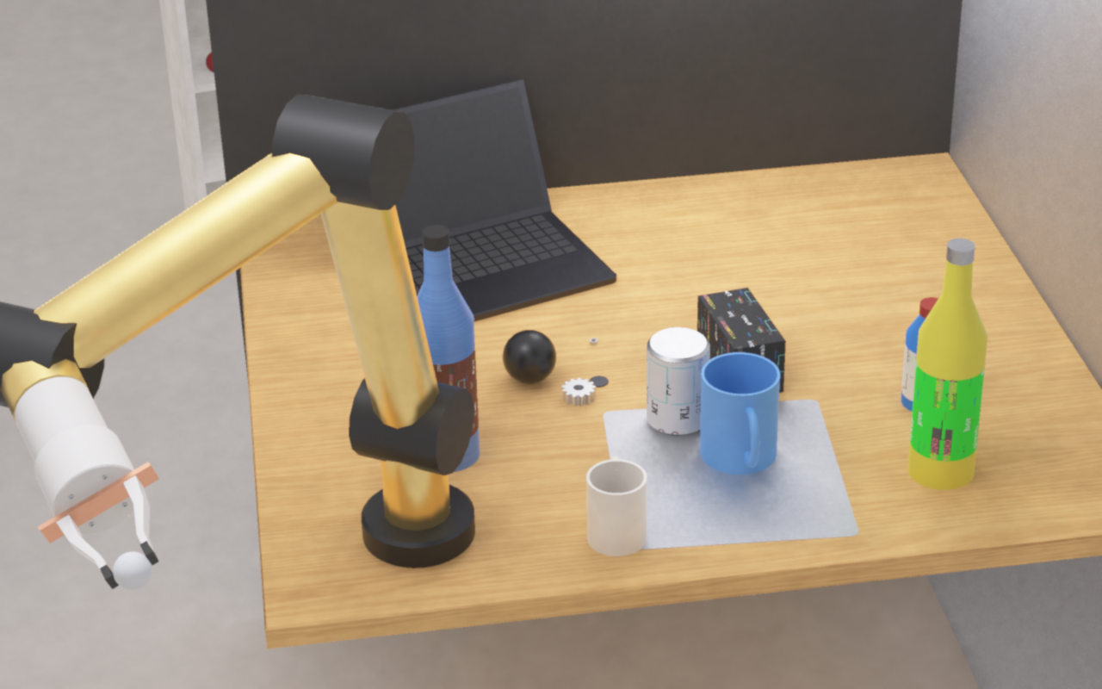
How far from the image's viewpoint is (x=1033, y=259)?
2.944m

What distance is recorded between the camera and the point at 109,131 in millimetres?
4988

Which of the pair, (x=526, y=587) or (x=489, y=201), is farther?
(x=489, y=201)

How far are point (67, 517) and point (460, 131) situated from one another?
1202mm

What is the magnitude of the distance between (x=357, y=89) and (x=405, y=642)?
915 mm

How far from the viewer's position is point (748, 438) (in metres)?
2.574

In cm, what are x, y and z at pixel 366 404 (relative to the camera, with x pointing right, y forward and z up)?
(-19.7, 240.2, -6.4)

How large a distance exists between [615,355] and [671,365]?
218mm

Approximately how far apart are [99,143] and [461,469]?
255.3cm

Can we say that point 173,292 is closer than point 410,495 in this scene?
Yes

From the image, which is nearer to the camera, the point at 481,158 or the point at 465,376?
the point at 465,376

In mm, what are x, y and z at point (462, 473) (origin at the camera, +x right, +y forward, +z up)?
(-103, 2615, -150)

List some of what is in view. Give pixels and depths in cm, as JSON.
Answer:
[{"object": "mug", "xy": [739, 412], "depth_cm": 255.4}]

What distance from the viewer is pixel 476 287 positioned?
115.96 inches

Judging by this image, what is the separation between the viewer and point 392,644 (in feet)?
11.437

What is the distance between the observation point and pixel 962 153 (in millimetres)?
3199

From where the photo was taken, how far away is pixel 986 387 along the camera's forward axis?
2.745 m

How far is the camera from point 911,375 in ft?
8.790
